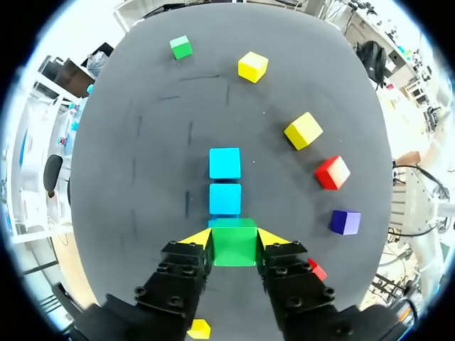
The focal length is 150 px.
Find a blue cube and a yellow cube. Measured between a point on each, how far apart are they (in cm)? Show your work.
Blue cube: pixel (223, 159), depth ≈ 14.5 cm
Yellow cube: pixel (253, 64), depth ≈ 15.5 cm
Difference in the image plane ≈ 13.3 cm
Depth difference = 15.5 − 14.5 = 1.0 cm
Distance = √(difference in the image plane² + depth difference²) = √(13.3² + 1.0²) = 13.3 cm
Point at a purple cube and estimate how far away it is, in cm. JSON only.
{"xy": [345, 223], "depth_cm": 14.0}
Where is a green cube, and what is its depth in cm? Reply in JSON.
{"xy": [234, 234], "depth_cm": 9.3}
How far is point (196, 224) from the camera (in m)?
0.169
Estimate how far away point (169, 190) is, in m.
0.173
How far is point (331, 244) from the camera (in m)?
0.165
